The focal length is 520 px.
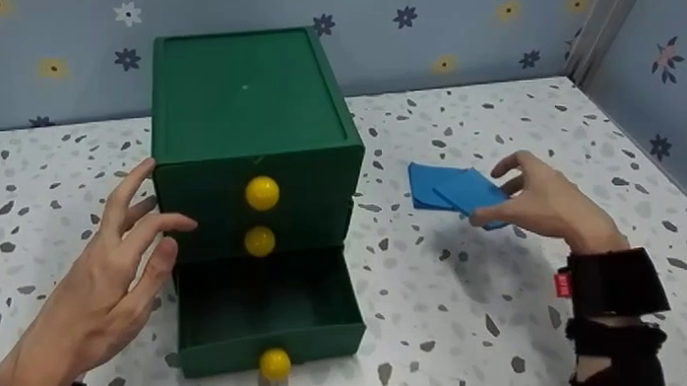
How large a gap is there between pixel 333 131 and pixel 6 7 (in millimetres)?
485

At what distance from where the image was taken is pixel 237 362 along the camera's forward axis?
0.530 meters

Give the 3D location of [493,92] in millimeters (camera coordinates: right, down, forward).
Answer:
(246, -171, 914)

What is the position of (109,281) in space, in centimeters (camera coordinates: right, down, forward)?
(-16.3, 6.2, 34.8)

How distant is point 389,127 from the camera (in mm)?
823

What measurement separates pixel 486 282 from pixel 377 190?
0.582ft

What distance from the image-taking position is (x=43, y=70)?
675mm

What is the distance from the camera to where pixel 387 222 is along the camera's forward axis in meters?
0.698

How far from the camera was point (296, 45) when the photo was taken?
55.4cm

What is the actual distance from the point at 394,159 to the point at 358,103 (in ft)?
0.449

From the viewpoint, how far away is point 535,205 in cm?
53.3

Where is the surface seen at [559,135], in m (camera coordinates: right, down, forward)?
(0.325, -0.090, 0.856)

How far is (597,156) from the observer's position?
0.835 m

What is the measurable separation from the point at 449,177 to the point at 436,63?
297 millimetres

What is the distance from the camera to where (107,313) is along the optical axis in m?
0.344

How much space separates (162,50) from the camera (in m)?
0.522

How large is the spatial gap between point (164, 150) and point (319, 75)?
0.179 meters
